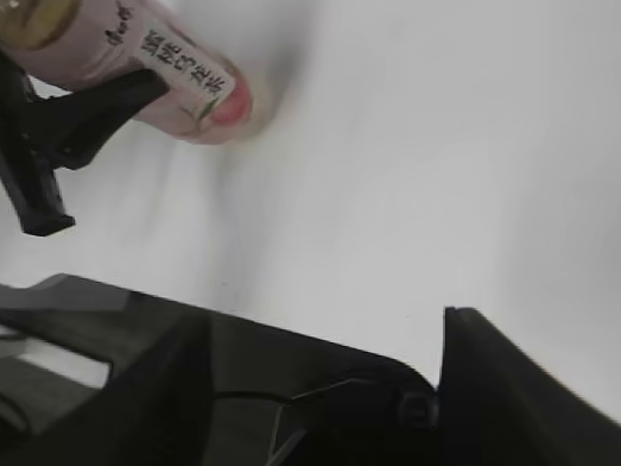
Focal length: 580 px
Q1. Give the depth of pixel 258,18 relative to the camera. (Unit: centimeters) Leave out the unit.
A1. 46.9

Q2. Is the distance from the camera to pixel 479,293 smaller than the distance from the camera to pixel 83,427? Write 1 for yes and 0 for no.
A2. 0

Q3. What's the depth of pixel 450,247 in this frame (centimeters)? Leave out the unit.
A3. 36.8

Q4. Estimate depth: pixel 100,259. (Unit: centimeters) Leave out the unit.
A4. 48.7

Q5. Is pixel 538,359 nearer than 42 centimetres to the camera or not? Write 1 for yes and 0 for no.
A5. 1

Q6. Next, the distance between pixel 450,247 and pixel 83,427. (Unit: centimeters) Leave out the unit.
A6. 31.3

